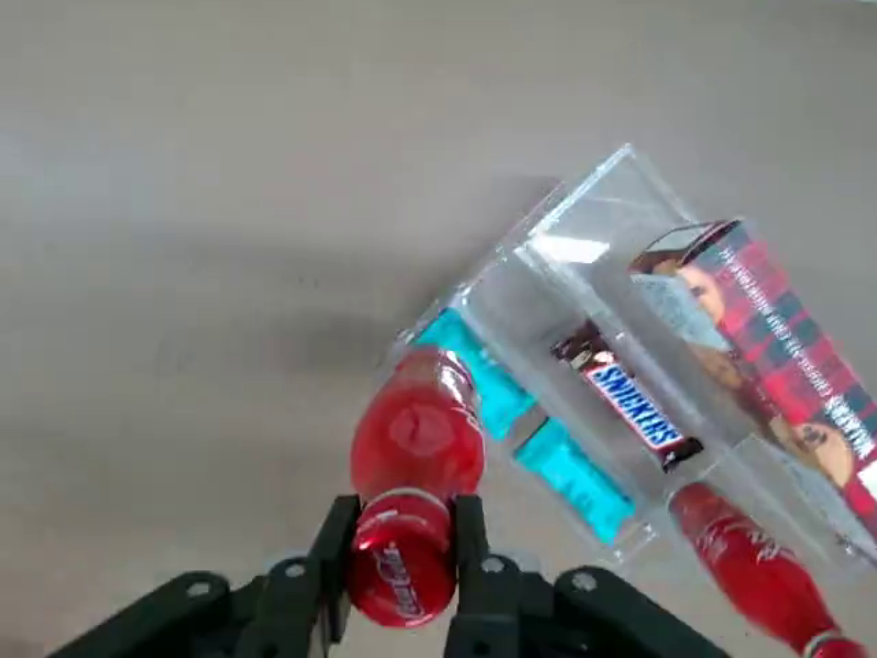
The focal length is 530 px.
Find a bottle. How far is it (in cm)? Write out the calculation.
Position in the image: (418, 439)
Opposite edges: (354, 485), (475, 488)
Apparent span = sqrt((475 - 354)^2 + (488 - 485)^2) = 121 px
Real span ≈ 3.9 cm
Distance from the camera = focal length * real span / apparent span = 530 * 3.9 / 121 = 17.1 cm
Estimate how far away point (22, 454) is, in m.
0.55
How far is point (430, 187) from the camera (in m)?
0.49
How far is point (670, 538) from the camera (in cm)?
52.4
